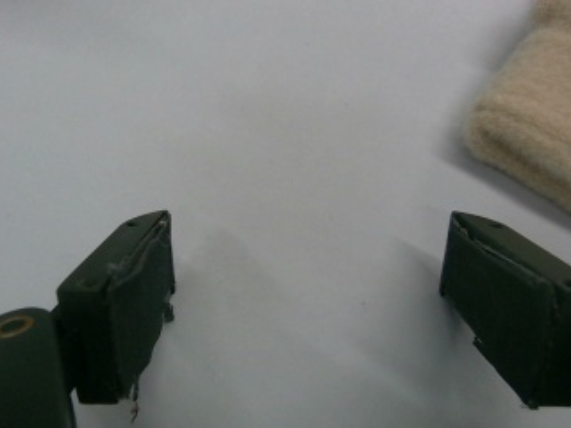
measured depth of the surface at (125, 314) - 6.6 cm
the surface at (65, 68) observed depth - 14.8 cm
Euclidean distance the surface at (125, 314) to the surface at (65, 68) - 12.4 cm
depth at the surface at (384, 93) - 14.6 cm
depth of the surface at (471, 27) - 16.8 cm
